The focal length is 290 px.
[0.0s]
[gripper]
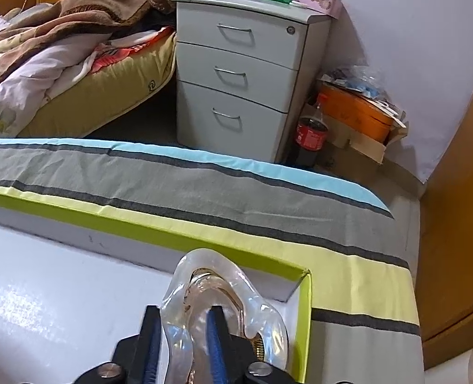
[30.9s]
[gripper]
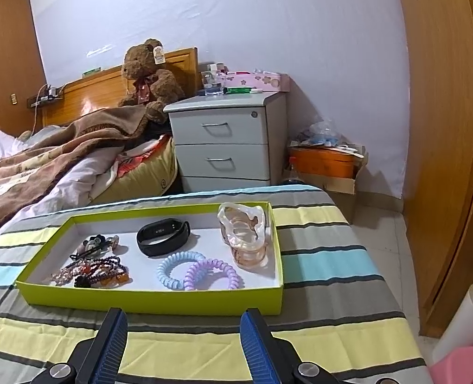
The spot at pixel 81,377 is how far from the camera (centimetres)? The spot at pixel 81,377 sits 5.8 cm from the camera.
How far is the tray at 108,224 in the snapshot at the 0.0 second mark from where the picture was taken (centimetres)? Relative to the camera, the tray at 108,224 in the snapshot at the 0.0 second mark sits at a depth of 13.7 cm.
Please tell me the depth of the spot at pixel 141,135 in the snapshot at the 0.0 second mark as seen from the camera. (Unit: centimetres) The spot at pixel 141,135 in the snapshot at the 0.0 second mark appears at a camera distance of 105.6 cm.
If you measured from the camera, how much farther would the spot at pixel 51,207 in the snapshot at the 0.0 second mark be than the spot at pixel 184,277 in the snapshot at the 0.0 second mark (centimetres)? Subtracting the depth of the spot at pixel 184,277 in the snapshot at the 0.0 second mark from that of the spot at pixel 51,207 in the snapshot at the 0.0 second mark gives 2.4 cm.
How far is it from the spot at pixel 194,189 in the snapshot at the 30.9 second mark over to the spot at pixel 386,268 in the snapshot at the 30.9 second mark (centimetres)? Going straight from the spot at pixel 194,189 in the snapshot at the 30.9 second mark to the spot at pixel 386,268 in the snapshot at the 30.9 second mark covers 85.7 cm.
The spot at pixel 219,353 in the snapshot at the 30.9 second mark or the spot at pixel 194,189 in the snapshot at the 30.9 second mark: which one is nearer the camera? Of the spot at pixel 219,353 in the snapshot at the 30.9 second mark and the spot at pixel 194,189 in the snapshot at the 30.9 second mark, the one in front from the camera's view is the spot at pixel 219,353 in the snapshot at the 30.9 second mark.
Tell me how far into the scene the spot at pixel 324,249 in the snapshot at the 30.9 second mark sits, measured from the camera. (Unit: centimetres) The camera is separated from the spot at pixel 324,249 in the snapshot at the 30.9 second mark by 30.9 cm.
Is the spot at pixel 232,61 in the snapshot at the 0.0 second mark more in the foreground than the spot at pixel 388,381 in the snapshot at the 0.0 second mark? No
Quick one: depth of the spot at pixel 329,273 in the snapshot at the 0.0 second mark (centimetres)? Along the camera's viewing axis, the spot at pixel 329,273 in the snapshot at the 0.0 second mark is 17.3 cm out.
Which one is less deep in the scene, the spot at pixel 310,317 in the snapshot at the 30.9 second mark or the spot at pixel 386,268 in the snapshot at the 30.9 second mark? Between the spot at pixel 310,317 in the snapshot at the 30.9 second mark and the spot at pixel 386,268 in the snapshot at the 30.9 second mark, the one more in the foreground is the spot at pixel 310,317 in the snapshot at the 30.9 second mark.
